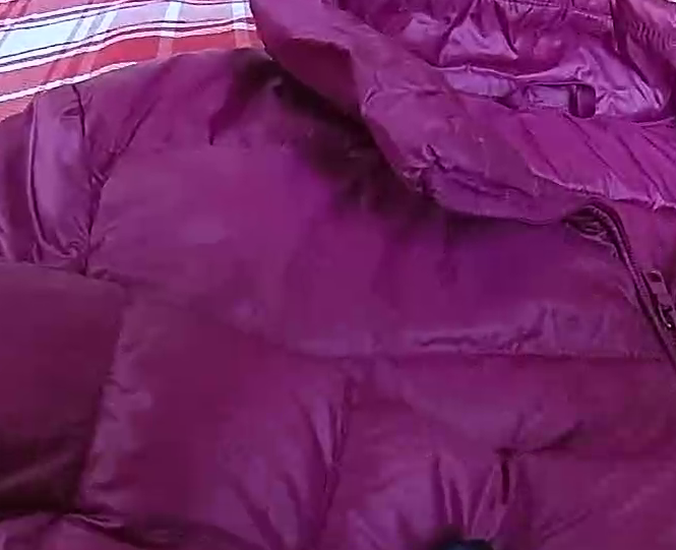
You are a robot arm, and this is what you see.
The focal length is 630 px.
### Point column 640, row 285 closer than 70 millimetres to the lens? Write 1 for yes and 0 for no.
0

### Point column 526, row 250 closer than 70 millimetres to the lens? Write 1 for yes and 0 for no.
0

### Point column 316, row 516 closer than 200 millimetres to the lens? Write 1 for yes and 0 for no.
1

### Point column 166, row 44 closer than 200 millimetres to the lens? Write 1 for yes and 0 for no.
0

